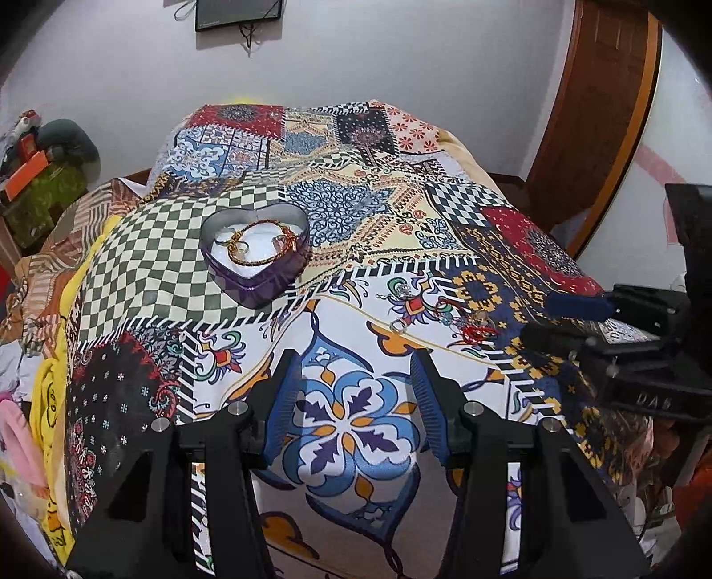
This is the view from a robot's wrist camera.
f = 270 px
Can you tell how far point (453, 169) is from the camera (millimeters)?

Roughly 556 mm

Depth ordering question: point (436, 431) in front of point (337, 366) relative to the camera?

Yes

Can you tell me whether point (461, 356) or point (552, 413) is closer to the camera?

Point (552, 413)

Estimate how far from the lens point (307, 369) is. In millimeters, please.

Roughly 143 mm

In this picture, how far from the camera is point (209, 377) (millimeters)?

Roughly 156 mm

